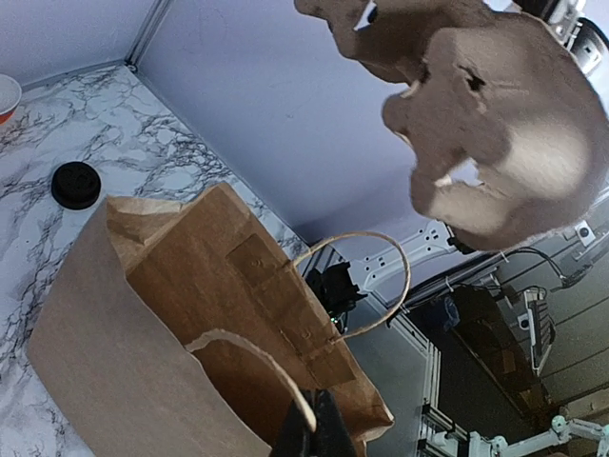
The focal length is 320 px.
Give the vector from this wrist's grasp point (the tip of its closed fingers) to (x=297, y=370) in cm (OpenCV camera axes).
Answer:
(-1.3, 6.8, 17.5)

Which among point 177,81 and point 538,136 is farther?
point 177,81

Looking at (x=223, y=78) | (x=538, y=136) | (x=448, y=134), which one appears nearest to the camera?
(x=538, y=136)

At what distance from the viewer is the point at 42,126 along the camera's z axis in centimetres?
42.9

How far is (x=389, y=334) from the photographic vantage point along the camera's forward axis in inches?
32.86

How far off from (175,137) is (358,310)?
23.74 inches

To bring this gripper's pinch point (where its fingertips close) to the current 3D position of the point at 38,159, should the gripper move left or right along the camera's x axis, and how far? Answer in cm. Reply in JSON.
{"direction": "left", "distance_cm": 46.6}

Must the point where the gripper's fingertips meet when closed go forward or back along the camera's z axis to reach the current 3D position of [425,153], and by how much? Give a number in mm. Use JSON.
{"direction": "forward", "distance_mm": 30}

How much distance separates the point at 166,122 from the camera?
66.5 centimetres

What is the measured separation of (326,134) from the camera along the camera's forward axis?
685 mm

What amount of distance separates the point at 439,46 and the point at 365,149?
590 millimetres

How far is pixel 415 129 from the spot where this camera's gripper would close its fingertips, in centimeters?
11.2

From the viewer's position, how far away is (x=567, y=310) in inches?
93.00

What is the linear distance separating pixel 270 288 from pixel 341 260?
0.610 meters

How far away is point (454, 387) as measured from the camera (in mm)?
2438

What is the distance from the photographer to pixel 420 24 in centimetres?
13.9

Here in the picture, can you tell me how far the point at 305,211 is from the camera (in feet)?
2.645

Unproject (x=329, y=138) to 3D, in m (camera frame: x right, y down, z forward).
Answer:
(0.043, -0.212, 0.688)

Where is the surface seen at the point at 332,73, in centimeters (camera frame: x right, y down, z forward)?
(4.6, -33.3, 61.0)

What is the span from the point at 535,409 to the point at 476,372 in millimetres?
1525

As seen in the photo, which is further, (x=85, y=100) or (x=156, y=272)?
(x=85, y=100)

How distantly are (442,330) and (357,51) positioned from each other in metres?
2.650

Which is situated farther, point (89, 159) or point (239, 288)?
point (89, 159)

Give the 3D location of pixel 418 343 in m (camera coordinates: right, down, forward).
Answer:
(0.330, 0.332, 0.911)

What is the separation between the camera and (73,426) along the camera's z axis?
0.274 meters

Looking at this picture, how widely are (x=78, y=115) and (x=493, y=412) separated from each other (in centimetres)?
393.2

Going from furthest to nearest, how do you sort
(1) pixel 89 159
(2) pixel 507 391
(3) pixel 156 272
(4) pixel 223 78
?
(2) pixel 507 391
(4) pixel 223 78
(1) pixel 89 159
(3) pixel 156 272
